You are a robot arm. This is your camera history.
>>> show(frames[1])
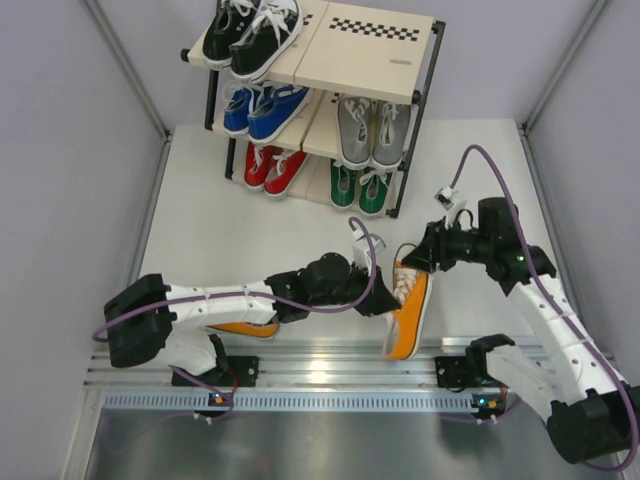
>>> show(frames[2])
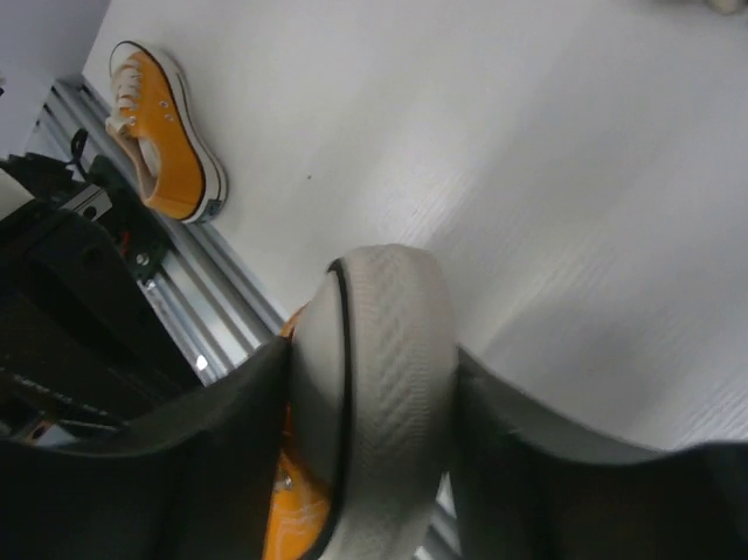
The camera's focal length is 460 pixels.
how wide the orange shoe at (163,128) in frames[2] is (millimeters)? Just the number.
72

